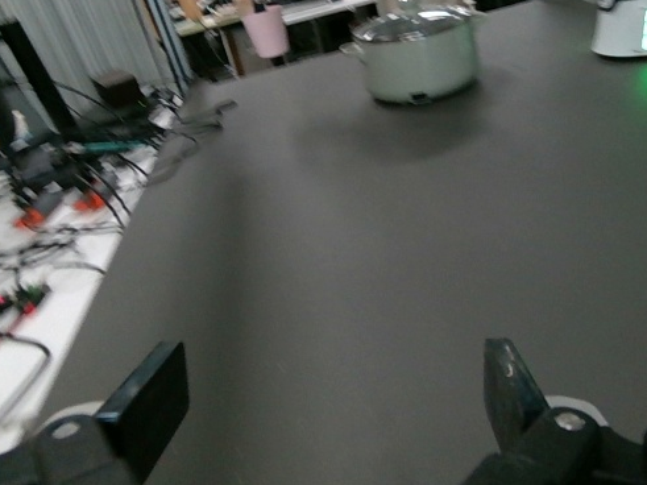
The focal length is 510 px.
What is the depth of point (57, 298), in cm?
69.0
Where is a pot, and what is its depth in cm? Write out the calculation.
Location: (419, 56)
Endpoints: (350, 43), (477, 55)
Apparent span = sqrt((477 - 350)^2 + (55 - 43)^2) = 128 px
Real span ≈ 26.0 cm
Depth = focal length * real span / apparent span = 510 * 26.0 / 128 = 103.6 cm
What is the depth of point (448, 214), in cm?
65.3
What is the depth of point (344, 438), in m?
0.40
